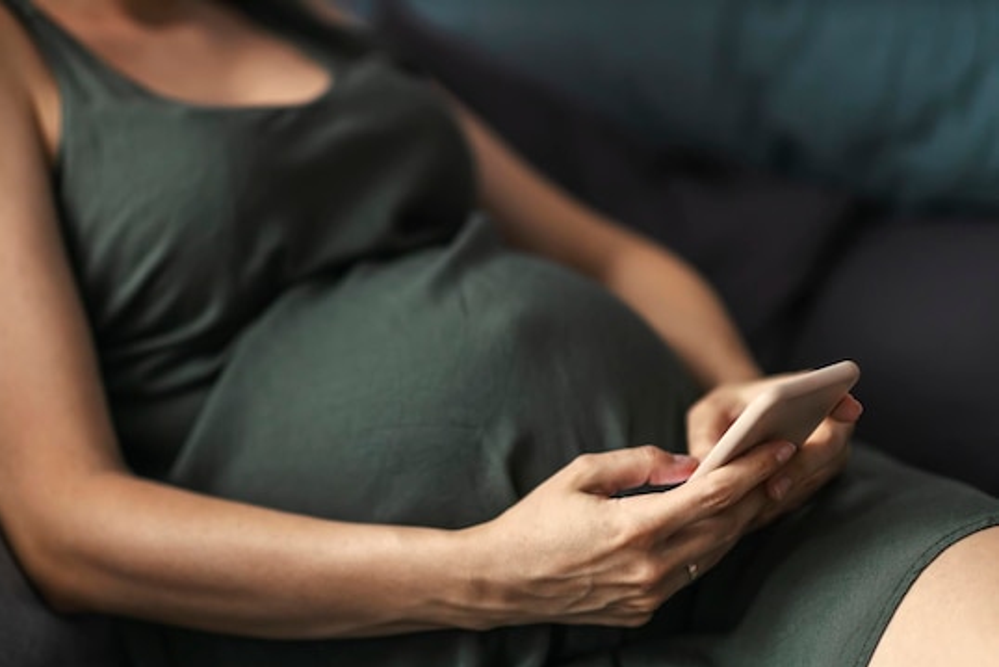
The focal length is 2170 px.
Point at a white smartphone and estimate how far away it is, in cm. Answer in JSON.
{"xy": [784, 413], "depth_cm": 106.3}
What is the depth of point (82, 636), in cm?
119.7
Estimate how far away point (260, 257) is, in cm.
124.6
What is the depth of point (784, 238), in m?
1.471
